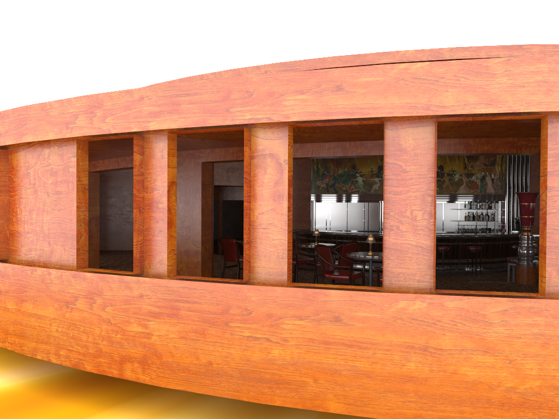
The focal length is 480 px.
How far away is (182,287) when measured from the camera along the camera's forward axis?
4656mm

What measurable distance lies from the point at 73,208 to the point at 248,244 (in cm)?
237

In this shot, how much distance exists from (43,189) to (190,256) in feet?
8.75

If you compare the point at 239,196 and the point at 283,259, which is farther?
the point at 239,196

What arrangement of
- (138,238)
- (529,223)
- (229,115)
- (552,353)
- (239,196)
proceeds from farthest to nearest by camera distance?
(239,196), (529,223), (138,238), (229,115), (552,353)

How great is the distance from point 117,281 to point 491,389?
3620mm

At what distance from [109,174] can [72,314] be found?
10.3 meters

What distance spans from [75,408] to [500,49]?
6827 mm

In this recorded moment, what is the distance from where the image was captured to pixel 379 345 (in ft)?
13.3

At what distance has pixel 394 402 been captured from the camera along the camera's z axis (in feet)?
13.2

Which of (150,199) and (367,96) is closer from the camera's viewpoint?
(367,96)

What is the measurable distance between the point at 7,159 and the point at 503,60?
5931mm

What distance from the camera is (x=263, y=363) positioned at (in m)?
4.35

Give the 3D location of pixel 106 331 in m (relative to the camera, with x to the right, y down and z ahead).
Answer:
(-1.82, 1.21, 5.07)

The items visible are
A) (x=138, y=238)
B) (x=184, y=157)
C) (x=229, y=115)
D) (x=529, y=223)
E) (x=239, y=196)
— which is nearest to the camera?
(x=229, y=115)

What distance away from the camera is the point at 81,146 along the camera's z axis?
17.7ft

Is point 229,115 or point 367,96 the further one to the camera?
point 229,115

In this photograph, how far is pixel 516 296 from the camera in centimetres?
402

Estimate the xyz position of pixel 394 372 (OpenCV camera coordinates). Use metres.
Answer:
(0.96, 1.30, 4.03)

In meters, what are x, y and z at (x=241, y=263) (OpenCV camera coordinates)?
(-0.91, 1.13, 11.46)

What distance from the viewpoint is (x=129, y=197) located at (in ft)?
49.2

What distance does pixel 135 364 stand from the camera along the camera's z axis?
16.1ft

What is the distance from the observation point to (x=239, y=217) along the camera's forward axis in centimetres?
2883
